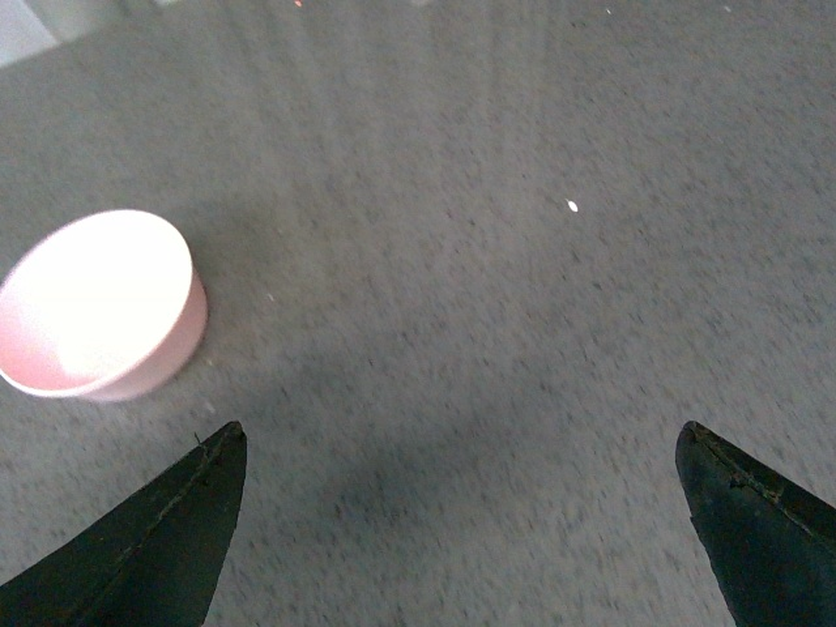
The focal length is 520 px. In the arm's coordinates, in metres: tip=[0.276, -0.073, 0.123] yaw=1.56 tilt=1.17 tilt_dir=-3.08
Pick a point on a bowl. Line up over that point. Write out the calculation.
Bowl: pixel (102, 306)
Spot straight below the gripper: (495, 588)
Offset right in the picture ≈ -0.229 m
Offset up in the picture ≈ 0.156 m
Picture right, in the arm's axes = (cos(yaw), sin(yaw)) = (cos(1.56), sin(1.56)) = (0.011, 1.000)
Picture up, in the arm's axes = (-sin(yaw), cos(yaw)) = (-1.000, 0.011)
Move = offset right * picture right + offset up * picture up = -0.229 * (0.011, 1.000) + 0.156 * (-1.000, 0.011) = (-0.159, -0.227) m
New position = tip + move = (0.276, -0.073) + (-0.159, -0.227) = (0.117, -0.300) m
Length of the move = sqrt((-0.159)^2 + (-0.227)^2) = 0.277 m
Already lined up (within 0.02 m)? 0.277 >= 0.02, so no
